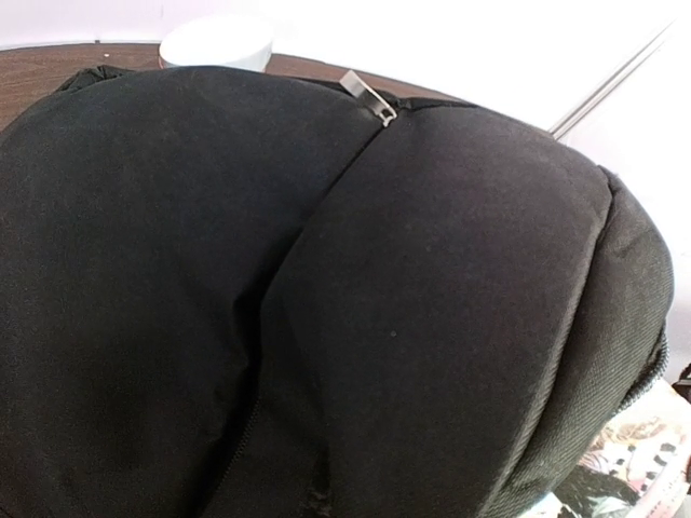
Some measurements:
Query: Distance of the spot at pixel (611,466) from the lens (m)? Digits only.
Result: 0.128
Query: How far away from the viewer does the spot at pixel (212,51) sit (m)? Digits only.
Result: 0.300
Query: What's the z-distance of the spot at pixel (484,23) from the camera (m)? Digits only.
Result: 0.481
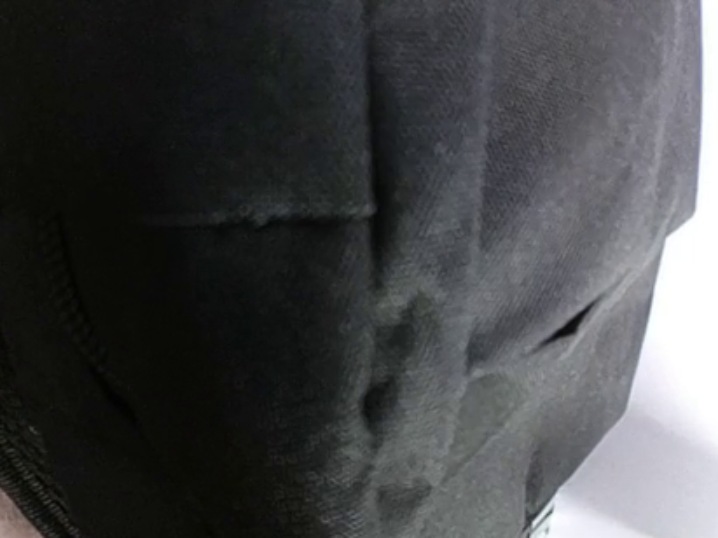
Query: Distance of the spot at pixel (296,519) from the lens (m)? Digits only.
Result: 0.082
Query: How far away from the viewer does the spot at pixel (694,252) sit (m)? Digits only.
Result: 0.578
Query: What's the z-distance of the spot at pixel (676,301) from the camera (m)? Digits only.
Result: 0.591
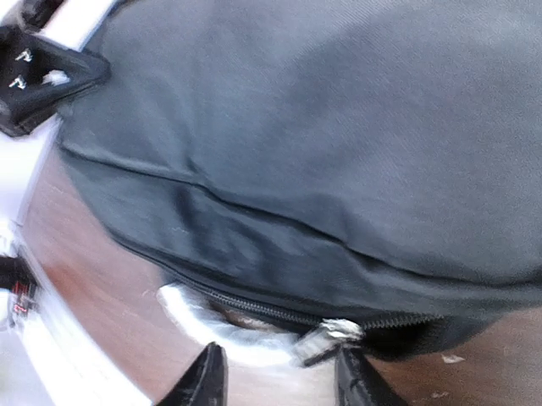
Query: Distance of the spot at pixel (121,359) from the lens (m)? Digits only.
Result: 0.209
Query: How far away from the viewer does the spot at pixel (246,364) sit (m)? Digits only.
Result: 0.160
Query: What's the z-distance of the spot at pixel (85,355) from the camera (m)? Digits only.
Result: 0.233
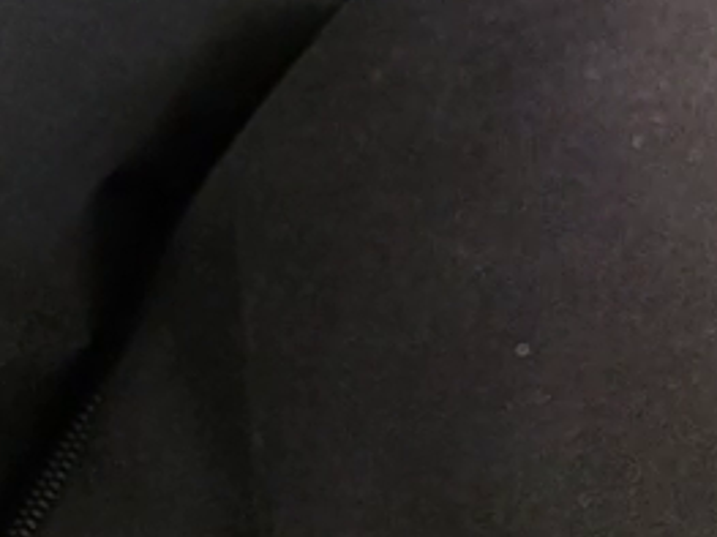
Query: Distance of the spot at pixel (219,426) from the lens (m)? Digits only.
Result: 0.110
Query: How far away from the viewer does the spot at pixel (363,94) sit (m)? Digits only.
Result: 0.121
Query: What's the z-distance of the spot at pixel (661,393) from the camera (m)? Digits only.
Result: 0.085
